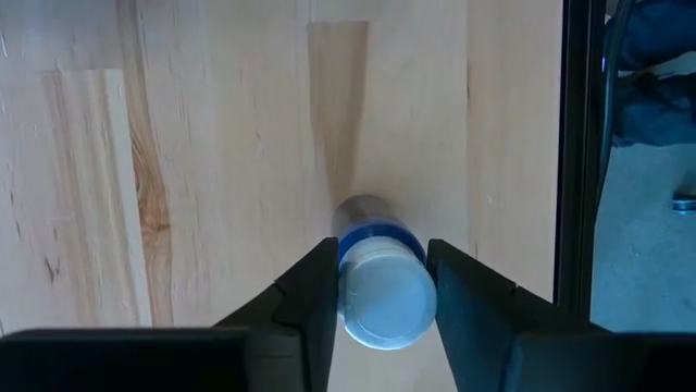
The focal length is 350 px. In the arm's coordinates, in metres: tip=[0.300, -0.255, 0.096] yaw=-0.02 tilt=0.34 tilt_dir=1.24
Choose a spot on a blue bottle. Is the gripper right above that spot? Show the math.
Blue bottle: pixel (380, 294)
Going straight down, the gripper lands at: (382, 260)
Gap right in the picture ~ -0.004 m
Gap up in the picture ~ -0.006 m
Picture right, in the arm's axes = (cos(yaw), sin(yaw)) = (cos(-0.02), sin(-0.02)) = (1.000, -0.020)
Picture up, in the arm's axes = (-sin(yaw), cos(yaw)) = (0.020, 1.000)
Move = gap right * picture right + gap up * picture up = -0.004 * (1.000, -0.020) + (-0.006) * (0.020, 1.000) = (-0.004, -0.006) m
Goal = tip + move = (0.300, -0.255) + (-0.004, -0.006) = (0.296, -0.261) m
Length of the move = sqrt((-0.004)**2 + (-0.006)**2) = 0.007 m
Lined up (within 0.02 m)? 0.007 < 0.02, so yes
